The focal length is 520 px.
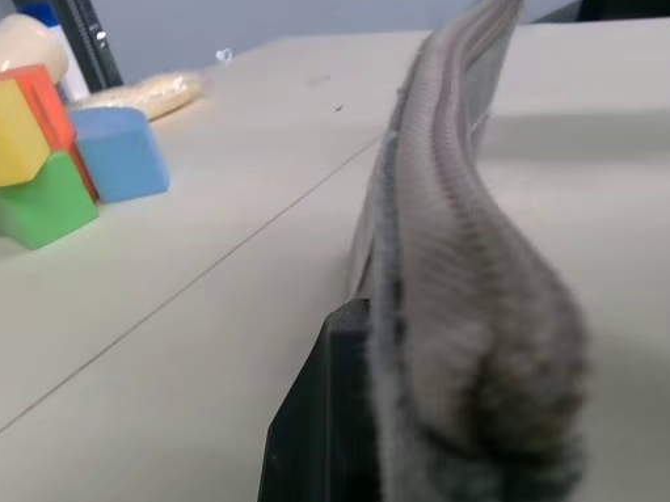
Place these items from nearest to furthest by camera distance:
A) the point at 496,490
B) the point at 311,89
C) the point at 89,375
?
the point at 496,490 → the point at 89,375 → the point at 311,89

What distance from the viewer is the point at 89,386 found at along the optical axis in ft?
0.71

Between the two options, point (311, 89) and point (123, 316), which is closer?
point (123, 316)

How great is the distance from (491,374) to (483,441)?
0.01 metres

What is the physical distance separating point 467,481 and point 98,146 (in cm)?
37.1

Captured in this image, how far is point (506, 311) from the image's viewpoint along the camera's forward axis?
0.276 ft

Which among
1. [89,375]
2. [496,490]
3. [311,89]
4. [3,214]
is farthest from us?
[311,89]

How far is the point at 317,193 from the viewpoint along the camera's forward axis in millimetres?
333

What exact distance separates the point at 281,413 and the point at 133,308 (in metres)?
0.21

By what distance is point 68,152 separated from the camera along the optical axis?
0.36 meters

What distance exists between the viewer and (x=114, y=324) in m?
0.25

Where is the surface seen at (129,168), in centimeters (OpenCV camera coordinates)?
(-14.9, -6.0, 37.8)

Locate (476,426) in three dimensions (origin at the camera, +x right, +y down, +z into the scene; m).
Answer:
(0.019, 0.023, 0.067)

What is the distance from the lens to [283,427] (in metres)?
0.07

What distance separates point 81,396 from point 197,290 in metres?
0.07

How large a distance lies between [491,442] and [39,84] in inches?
14.95

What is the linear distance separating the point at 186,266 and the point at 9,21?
1.055 ft

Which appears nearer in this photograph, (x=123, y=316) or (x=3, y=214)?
(x=123, y=316)

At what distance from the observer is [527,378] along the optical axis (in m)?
0.07

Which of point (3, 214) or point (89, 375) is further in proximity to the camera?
point (3, 214)

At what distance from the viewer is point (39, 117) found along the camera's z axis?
345 mm

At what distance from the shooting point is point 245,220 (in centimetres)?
32.0

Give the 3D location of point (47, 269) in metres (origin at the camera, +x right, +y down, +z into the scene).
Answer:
(-0.176, 0.011, 0.315)
